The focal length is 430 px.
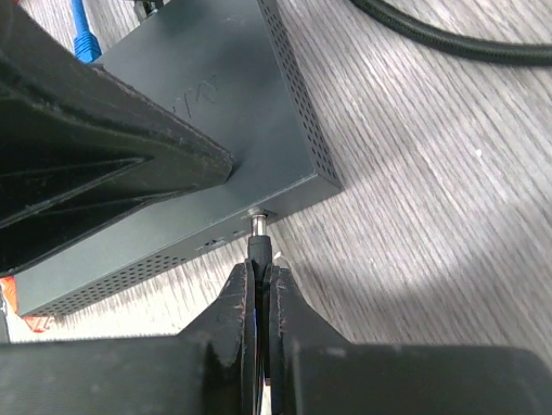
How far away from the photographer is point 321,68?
0.550 ft

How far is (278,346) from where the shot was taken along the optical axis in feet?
0.294

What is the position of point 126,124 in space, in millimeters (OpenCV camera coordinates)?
(-32, -18, 93)

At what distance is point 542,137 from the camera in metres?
0.128

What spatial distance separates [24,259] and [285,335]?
0.075 m

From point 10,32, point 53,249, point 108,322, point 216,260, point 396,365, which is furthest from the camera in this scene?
point 108,322

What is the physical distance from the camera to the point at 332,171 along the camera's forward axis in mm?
152

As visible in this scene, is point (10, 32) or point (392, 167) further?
point (392, 167)

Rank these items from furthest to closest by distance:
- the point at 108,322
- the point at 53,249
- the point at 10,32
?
the point at 108,322
the point at 53,249
the point at 10,32

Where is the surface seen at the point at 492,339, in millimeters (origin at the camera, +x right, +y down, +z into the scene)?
(64, 39, 124)

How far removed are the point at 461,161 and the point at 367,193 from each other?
3.2cm

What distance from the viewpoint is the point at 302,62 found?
0.566ft

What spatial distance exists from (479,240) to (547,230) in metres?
0.018

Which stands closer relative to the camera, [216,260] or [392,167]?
[392,167]

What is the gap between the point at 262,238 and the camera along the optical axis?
146mm

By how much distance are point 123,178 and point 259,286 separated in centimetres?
5.4

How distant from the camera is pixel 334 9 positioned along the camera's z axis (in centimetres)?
17.0

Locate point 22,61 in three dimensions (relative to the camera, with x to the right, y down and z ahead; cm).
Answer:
(-3.9, -2.2, 6.5)

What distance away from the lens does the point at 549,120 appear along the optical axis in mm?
128

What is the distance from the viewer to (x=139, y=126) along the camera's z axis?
3.82 inches

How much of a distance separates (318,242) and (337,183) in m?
0.023

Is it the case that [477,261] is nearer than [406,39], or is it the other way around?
[477,261]
